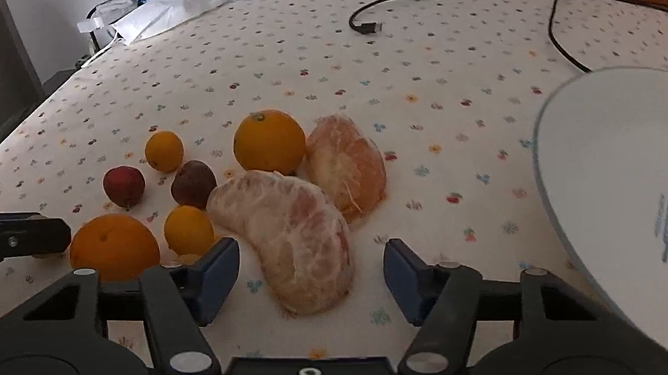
With respect to the image's vertical axis, is the peeled citrus segment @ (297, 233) displaced down or up from the plate @ (632, 146)? down
In the wrist camera image, does the peeled citrus segment need to be moved right or left to be at the plate @ (632, 146)? right
With the gripper fingers opening to 8 centimetres, is the peeled citrus segment narrow enough to fit between them? (Y/N) Y
